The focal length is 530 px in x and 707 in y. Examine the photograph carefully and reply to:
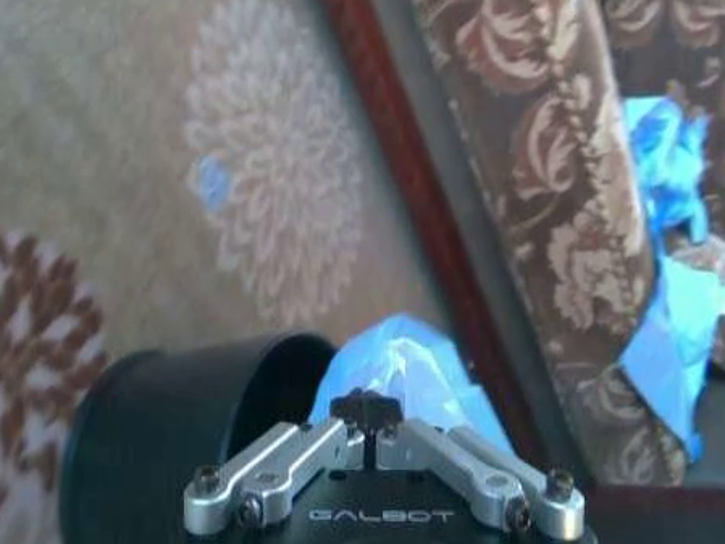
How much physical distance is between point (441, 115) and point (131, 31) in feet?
1.738

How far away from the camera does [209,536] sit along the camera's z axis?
0.413 ft

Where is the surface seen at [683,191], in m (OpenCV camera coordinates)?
(0.780, -0.149, 1.299)

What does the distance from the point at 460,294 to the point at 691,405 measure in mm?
564

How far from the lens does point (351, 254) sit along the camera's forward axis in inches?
40.88

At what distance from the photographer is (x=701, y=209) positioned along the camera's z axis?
137.6cm

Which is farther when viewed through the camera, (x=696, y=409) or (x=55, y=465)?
(x=696, y=409)

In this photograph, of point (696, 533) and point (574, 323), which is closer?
point (696, 533)

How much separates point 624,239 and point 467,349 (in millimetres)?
396

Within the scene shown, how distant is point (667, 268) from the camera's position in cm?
127.6

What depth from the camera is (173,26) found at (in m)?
0.745

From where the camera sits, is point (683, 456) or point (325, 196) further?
point (683, 456)

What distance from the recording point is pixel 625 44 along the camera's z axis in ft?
4.221

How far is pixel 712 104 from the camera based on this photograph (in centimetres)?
135.3

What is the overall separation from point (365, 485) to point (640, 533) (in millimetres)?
755

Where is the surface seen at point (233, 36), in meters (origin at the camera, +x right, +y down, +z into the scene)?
(-0.212, -0.291, 0.840)

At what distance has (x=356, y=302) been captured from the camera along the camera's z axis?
3.386 feet

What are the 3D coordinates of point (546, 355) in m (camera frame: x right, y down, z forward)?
(0.363, 0.123, 1.061)

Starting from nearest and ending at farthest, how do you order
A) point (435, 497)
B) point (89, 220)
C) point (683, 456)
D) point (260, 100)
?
point (435, 497), point (89, 220), point (260, 100), point (683, 456)

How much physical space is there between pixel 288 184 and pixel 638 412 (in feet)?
2.549

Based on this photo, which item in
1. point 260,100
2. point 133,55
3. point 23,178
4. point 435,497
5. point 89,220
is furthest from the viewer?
point 260,100

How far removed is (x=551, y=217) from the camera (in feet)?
2.986

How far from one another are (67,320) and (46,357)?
0.038 metres
